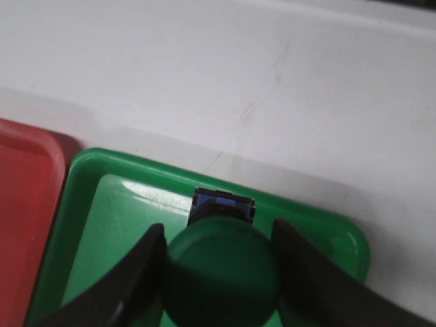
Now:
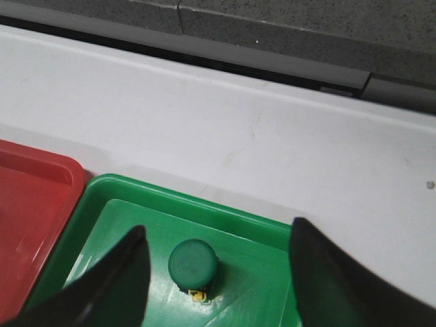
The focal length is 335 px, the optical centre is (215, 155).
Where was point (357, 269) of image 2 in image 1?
on the gripper
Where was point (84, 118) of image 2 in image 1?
[55, 63]
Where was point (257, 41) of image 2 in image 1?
out of view
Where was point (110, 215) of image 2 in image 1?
[106, 194]
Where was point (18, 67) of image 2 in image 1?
out of view
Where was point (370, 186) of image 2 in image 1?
out of view
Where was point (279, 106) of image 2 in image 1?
[317, 29]
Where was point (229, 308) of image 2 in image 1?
hidden
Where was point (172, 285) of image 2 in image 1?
hidden
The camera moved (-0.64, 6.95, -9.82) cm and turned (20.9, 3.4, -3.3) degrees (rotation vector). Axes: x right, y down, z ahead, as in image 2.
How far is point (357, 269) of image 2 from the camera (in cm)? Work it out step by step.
Match in image 1: it moves with the camera, so can't triangulate
Estimated depth ≈ 8.0 cm
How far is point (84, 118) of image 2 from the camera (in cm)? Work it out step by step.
Match in image 1: (55, 63)
Lens distortion: small
Without the rotation = (55, 63) rotated by (-20.9, -3.4, 3.3) degrees = (38, 177)
Disparity in y = 177 - 118 = 59 px
Pixels from centre = 177 - 155 = 22 px
Depth = (focal length × move down - pixels from centre × move ahead) / disparity = (335 × 6.95 - 22 × (-9.82)) / 59 = (2328.25 - (-216.04)) / 59 = 2544.29 / 59 = 43.1 cm
